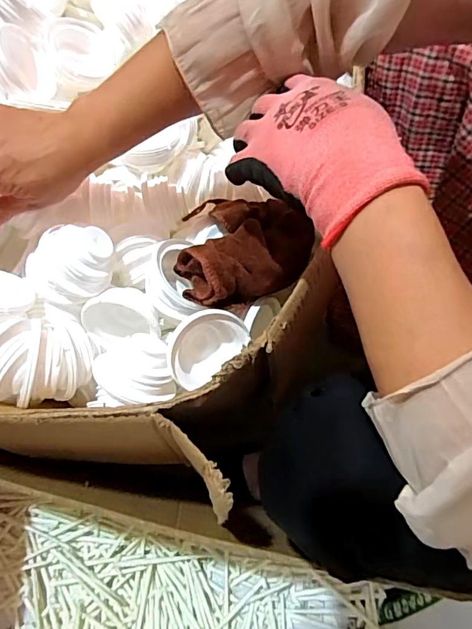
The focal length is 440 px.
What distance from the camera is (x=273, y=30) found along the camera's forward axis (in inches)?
11.75

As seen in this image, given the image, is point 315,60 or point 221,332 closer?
point 315,60

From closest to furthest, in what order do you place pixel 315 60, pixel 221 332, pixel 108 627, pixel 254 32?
pixel 254 32
pixel 315 60
pixel 221 332
pixel 108 627

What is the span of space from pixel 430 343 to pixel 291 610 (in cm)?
55.1

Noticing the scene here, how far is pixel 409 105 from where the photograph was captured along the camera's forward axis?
0.46 m

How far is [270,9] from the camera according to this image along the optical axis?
29.1cm

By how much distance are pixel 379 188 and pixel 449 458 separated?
0.14 m

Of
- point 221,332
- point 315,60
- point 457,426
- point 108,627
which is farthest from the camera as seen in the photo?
point 108,627

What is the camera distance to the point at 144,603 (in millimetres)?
595

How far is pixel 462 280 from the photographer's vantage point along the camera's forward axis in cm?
23.2

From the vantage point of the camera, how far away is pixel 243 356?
0.33 metres

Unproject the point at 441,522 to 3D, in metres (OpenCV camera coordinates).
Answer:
(0.097, 0.099, 0.226)

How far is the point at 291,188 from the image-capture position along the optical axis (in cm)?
27.6

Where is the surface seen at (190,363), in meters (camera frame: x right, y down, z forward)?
(-0.045, 0.043, 0.399)

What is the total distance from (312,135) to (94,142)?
0.595 ft

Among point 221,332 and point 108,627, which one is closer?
point 221,332

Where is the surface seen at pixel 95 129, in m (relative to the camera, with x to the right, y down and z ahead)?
(-0.116, -0.151, 0.336)

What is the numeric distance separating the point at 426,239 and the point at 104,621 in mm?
628

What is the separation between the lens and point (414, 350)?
0.751 feet

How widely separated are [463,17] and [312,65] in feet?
0.35

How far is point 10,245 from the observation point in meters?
0.43

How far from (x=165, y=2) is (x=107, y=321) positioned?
44.6 centimetres

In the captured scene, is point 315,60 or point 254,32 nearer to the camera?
point 254,32
